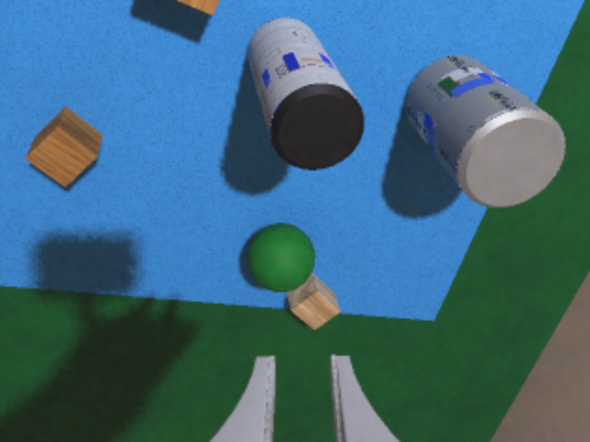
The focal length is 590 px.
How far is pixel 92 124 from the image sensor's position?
43.2 centimetres

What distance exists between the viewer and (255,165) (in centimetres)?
47.7

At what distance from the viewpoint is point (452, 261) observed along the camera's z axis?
575mm

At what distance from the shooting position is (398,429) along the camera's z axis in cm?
71.4

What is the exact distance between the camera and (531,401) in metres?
0.902

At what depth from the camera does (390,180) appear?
20.00 inches

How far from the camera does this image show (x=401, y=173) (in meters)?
0.505
